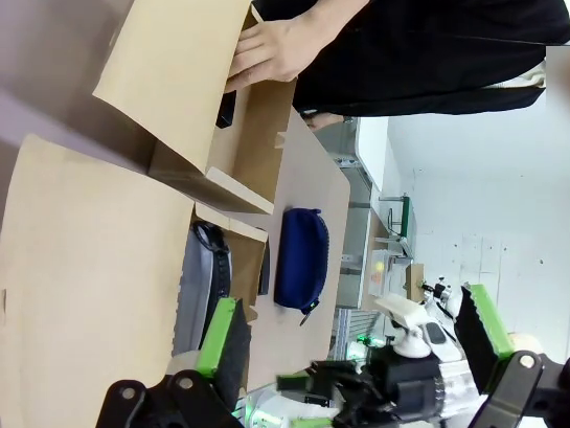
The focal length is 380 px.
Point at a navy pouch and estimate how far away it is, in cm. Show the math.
Pixel: (305, 238)
Opposite edges: (297, 307), (308, 209)
Span in pixels = sqrt((308 - 297)**2 + (307 - 209)**2) = 99 px
Real span ~ 21.1 cm
Distance = focal length * real span / span in pixels = 380 * 21.1 / 99 = 81.0 cm
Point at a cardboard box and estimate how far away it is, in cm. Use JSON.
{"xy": [94, 234], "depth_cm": 25.3}
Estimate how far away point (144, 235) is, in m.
0.307
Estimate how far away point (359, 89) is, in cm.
81.2
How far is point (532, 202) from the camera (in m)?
3.762
